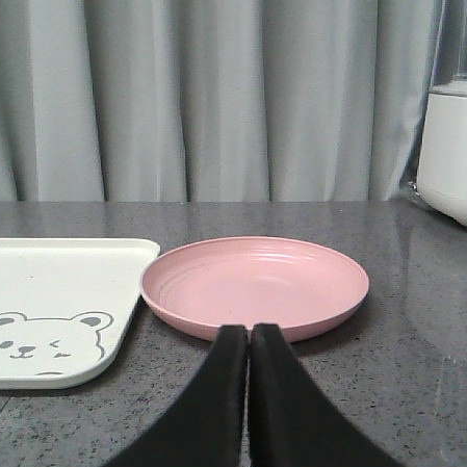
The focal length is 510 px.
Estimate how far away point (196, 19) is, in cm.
74.2
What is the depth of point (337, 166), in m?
0.796
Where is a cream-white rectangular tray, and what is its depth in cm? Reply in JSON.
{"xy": [18, 312], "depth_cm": 43.3}
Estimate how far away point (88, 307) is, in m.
0.441
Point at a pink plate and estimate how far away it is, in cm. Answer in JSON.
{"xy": [303, 286], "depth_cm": 47.9}
